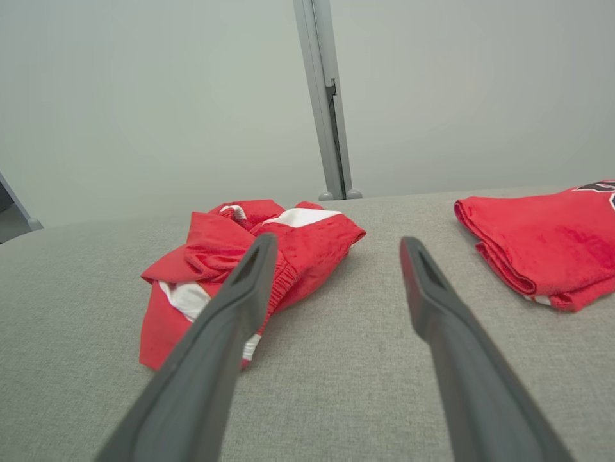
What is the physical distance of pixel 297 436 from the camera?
0.20m

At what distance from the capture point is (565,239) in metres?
0.25

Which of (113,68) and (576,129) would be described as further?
(113,68)

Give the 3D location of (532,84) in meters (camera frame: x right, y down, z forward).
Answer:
(0.432, -0.283, 0.548)

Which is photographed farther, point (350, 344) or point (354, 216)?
point (354, 216)

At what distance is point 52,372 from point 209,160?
59.5 cm

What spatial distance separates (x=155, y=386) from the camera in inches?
2.40

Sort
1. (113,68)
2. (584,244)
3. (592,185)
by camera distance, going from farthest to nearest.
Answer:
(113,68), (592,185), (584,244)

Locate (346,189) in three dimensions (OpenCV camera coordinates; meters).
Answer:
(0.096, -0.104, 0.773)

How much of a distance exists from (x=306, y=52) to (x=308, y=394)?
617mm

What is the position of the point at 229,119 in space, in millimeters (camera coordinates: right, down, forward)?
(-176, -254, 732)

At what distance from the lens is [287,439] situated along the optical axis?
199mm

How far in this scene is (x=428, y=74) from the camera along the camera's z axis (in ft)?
1.93

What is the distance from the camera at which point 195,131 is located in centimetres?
76.8

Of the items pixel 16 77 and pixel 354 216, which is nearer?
pixel 354 216

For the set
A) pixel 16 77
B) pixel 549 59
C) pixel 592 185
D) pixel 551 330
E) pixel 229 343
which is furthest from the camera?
pixel 16 77

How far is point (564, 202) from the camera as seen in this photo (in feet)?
0.95

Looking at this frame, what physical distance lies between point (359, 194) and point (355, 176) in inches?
1.81

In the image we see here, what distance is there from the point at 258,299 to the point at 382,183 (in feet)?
2.27

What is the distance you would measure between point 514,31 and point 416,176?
0.33m

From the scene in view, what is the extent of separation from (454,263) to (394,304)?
8.1 centimetres

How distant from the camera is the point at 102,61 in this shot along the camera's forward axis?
72.4cm

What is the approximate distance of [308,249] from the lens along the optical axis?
27.7 centimetres
